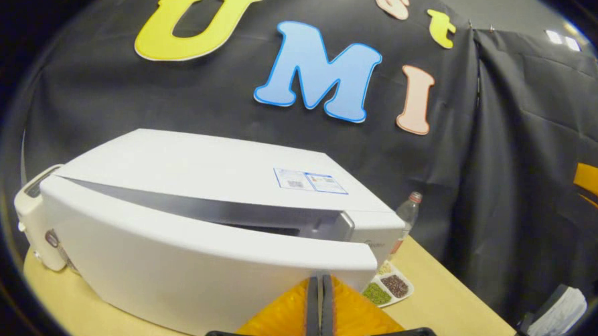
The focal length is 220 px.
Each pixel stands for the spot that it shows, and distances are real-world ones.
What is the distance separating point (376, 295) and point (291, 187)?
35.3 centimetres

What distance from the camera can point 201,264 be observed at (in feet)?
0.392

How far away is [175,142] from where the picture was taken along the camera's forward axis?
1.005 ft

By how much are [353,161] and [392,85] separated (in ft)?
1.153

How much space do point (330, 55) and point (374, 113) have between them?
262 mm

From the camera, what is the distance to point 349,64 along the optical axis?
596 mm

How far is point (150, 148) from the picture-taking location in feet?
0.852

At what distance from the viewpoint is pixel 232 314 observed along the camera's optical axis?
0.140m

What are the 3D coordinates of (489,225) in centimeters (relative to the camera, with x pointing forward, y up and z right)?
(62.5, -26.8, 82.8)

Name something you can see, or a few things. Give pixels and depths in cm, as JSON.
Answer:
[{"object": "microwave oven", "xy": [209, 206], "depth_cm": 18.2}]

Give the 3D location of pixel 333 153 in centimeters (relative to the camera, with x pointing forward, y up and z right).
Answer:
(66.1, 5.2, 10.6)

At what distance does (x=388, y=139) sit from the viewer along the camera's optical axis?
70.1 centimetres

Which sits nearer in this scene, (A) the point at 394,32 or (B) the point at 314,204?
(B) the point at 314,204

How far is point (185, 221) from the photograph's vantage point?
133mm

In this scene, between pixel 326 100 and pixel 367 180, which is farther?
pixel 367 180

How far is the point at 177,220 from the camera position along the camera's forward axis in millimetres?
132

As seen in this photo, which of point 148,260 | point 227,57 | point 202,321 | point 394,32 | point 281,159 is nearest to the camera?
point 148,260

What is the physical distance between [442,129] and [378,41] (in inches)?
19.44
